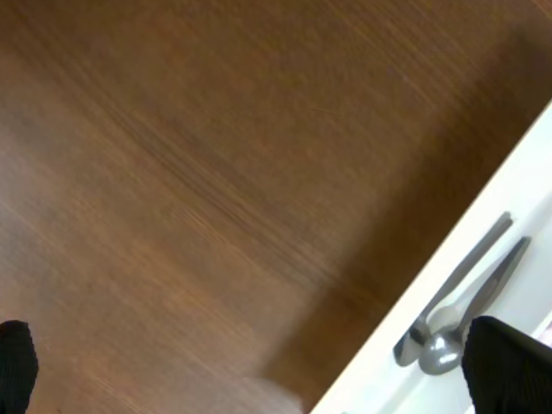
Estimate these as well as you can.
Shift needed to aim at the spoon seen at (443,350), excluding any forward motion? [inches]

Right 5.9 inches; down 7.9 inches.

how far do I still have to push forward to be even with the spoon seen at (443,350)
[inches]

7.5 inches.

